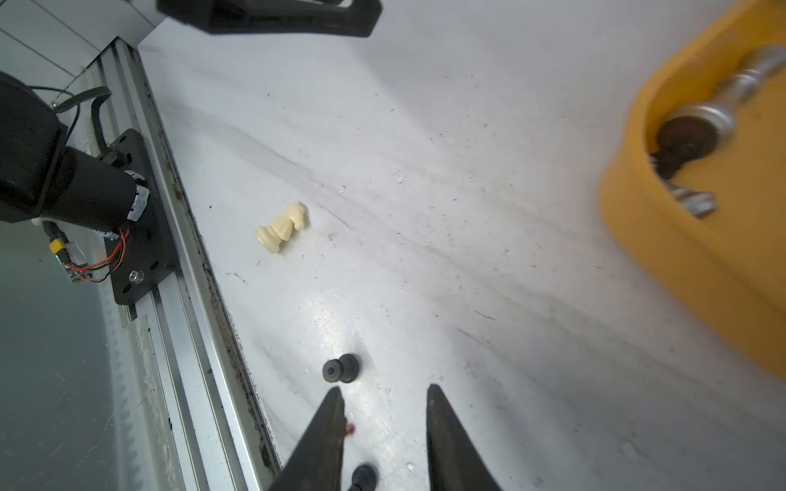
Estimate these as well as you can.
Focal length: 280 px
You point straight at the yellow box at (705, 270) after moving 131 millimetres right and 29 millimetres up.
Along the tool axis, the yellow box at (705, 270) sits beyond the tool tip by 35 millimetres.
